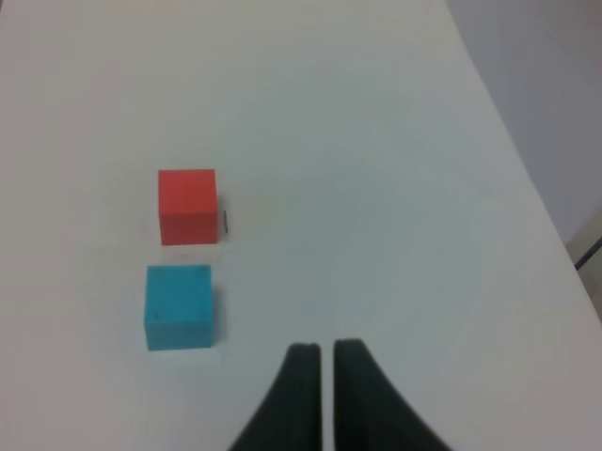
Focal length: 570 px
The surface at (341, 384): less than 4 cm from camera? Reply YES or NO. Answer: NO
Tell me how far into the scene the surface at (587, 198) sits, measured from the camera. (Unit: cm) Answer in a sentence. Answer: The surface at (587, 198) has a depth from the camera of 49.3 cm.
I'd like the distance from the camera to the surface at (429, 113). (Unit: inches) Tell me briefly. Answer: The depth of the surface at (429, 113) is 22.6 in.
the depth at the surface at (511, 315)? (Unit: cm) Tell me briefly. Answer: The surface at (511, 315) is at a depth of 43.8 cm.
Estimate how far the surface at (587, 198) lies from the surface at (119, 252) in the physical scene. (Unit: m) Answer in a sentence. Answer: The segment joining the surface at (119, 252) and the surface at (587, 198) has a length of 0.384 m.
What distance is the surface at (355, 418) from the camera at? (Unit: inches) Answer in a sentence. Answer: In this image, the depth of the surface at (355, 418) is roughly 3.4 in.
